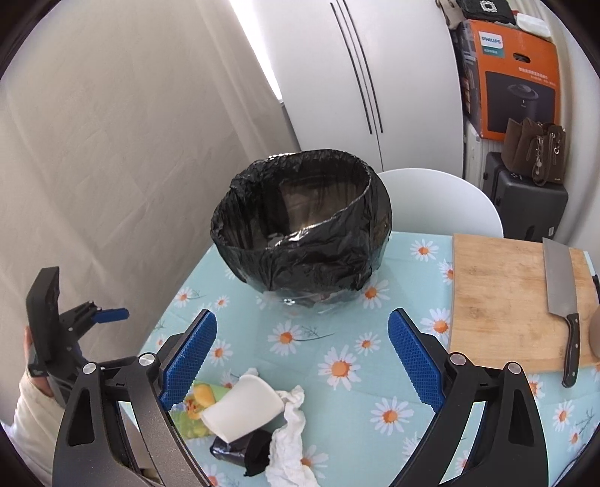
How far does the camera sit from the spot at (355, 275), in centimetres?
around 24.5 centimetres

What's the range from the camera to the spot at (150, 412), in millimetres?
around 44 millimetres

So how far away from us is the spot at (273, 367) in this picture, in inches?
around 12.9 inches

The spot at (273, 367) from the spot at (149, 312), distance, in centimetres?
around 56.5 centimetres

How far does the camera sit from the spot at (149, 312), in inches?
around 25.3 inches

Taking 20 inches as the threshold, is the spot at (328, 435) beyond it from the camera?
no

